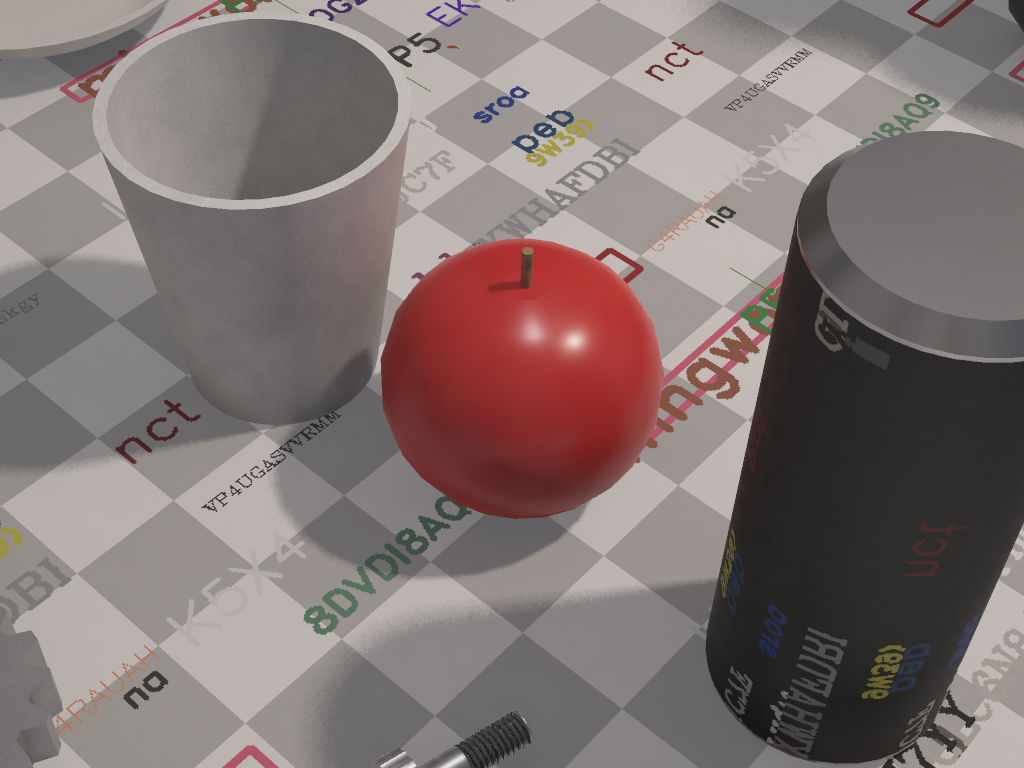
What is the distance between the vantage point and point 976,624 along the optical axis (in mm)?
308

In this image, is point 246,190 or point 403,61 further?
point 403,61

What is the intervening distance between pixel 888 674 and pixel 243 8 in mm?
319

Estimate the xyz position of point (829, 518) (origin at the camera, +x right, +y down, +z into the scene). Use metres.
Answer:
(0.056, 0.024, 0.274)

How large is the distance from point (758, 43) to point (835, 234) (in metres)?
0.28

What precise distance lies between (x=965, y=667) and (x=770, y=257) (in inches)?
5.34

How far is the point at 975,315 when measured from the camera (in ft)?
0.77

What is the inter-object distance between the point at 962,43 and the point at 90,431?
0.30 metres

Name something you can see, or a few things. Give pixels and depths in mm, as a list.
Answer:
- bolt (472, 748): 320 mm

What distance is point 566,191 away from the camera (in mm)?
455

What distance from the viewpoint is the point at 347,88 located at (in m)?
0.38

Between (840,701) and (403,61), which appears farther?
(403,61)

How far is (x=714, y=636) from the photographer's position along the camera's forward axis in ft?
1.10

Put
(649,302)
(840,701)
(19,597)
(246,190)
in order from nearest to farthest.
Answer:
(840,701)
(19,597)
(246,190)
(649,302)

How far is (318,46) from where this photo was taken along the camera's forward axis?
0.37 m

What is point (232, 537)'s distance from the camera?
369 mm

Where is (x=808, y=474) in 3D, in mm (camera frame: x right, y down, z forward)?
(51, 16, 271)

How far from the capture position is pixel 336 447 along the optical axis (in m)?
0.39
